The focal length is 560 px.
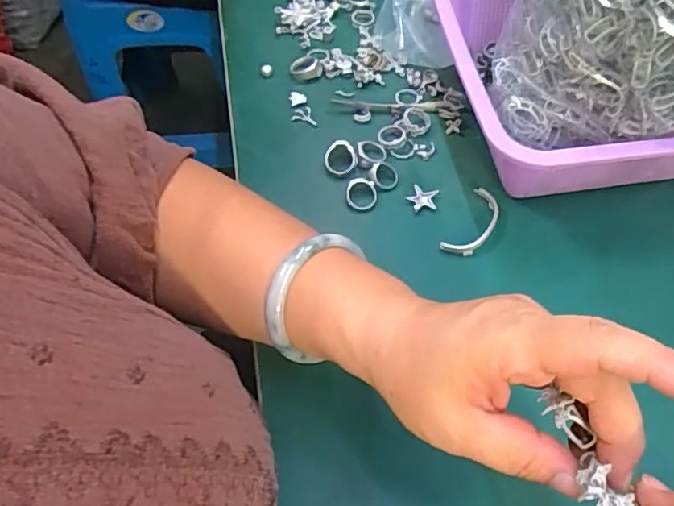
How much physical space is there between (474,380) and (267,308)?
113 mm

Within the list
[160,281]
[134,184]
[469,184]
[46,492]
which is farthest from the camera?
[469,184]

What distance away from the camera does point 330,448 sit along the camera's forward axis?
1.079ft

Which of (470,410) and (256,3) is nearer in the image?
(470,410)

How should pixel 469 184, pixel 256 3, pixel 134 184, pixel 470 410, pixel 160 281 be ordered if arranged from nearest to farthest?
pixel 470 410
pixel 134 184
pixel 160 281
pixel 469 184
pixel 256 3

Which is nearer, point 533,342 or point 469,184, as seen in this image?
point 533,342

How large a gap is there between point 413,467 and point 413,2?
1.381ft

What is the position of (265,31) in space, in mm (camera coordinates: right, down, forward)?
(-63, -210, 541)

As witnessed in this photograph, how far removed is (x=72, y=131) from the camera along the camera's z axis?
0.277 metres

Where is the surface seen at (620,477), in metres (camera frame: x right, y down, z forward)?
(0.107, 0.084, 0.195)

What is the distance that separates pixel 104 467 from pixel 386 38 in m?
0.426

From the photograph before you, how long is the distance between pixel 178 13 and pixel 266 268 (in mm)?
828

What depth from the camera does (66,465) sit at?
0.188 meters

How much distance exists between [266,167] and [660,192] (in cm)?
32.0

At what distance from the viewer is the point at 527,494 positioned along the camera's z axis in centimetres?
30.8

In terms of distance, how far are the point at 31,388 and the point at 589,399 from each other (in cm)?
18.5

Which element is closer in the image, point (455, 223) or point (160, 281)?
point (160, 281)

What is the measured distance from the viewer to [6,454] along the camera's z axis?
17.8cm

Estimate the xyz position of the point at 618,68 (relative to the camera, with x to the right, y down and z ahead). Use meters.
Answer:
(0.183, -0.121, 0.333)

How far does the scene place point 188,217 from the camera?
31.0 centimetres

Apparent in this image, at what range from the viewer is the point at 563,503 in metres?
0.302

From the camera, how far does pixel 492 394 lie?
0.704ft

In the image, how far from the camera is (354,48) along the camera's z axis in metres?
0.522
